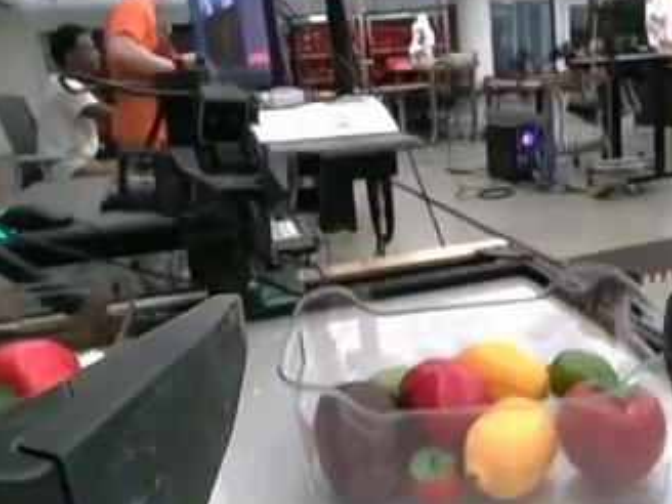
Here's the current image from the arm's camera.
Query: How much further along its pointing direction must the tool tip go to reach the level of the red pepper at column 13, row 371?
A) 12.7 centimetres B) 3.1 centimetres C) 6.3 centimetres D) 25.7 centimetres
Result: D) 25.7 centimetres
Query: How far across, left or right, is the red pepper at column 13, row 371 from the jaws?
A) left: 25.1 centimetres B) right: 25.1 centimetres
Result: A) left: 25.1 centimetres
